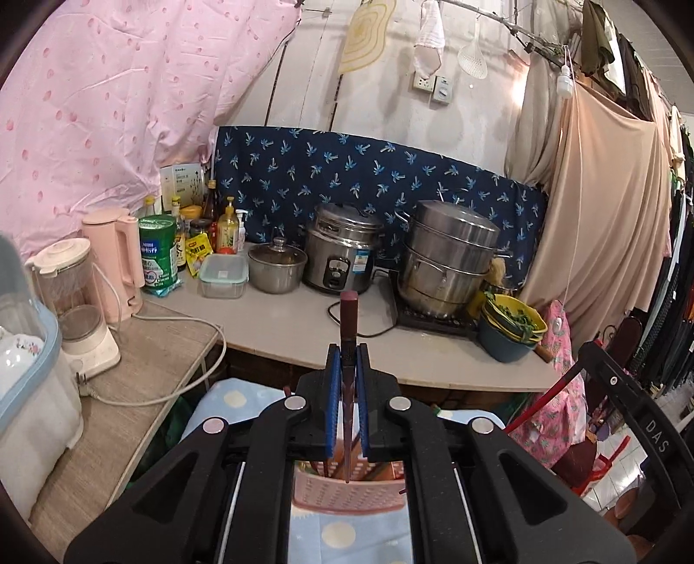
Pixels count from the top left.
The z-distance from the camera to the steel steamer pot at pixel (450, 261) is 27.4 inches.
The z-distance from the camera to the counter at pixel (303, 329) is 26.7 inches.
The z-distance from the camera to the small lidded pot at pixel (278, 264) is 29.9 inches.
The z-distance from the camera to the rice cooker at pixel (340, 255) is 31.5 inches.
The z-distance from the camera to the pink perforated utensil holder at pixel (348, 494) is 10.4 inches.
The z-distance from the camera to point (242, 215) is 39.8 inches.
